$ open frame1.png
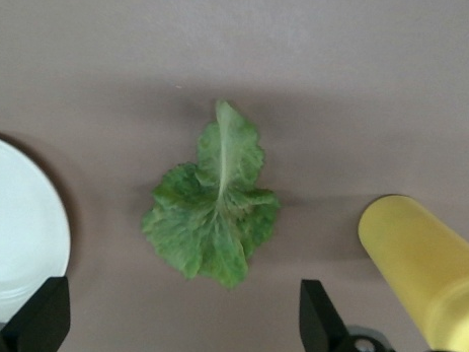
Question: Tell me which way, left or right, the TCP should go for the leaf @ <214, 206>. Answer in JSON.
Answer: {"answer": "right"}

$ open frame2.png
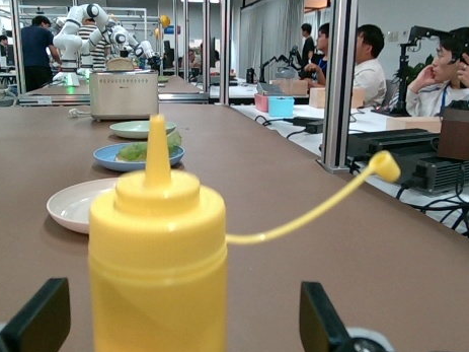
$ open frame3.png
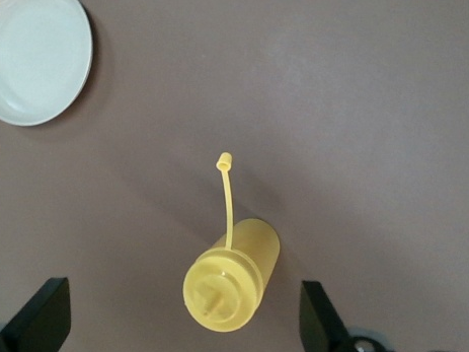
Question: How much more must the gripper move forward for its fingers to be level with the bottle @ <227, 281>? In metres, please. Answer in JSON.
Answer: {"answer_m": 0.129}

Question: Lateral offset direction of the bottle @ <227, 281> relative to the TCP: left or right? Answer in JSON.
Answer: {"answer": "right"}

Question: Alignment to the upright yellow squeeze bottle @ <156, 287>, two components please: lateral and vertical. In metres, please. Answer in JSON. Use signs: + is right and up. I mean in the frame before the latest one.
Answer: {"right_m": -0.012, "up_m": 0.005}

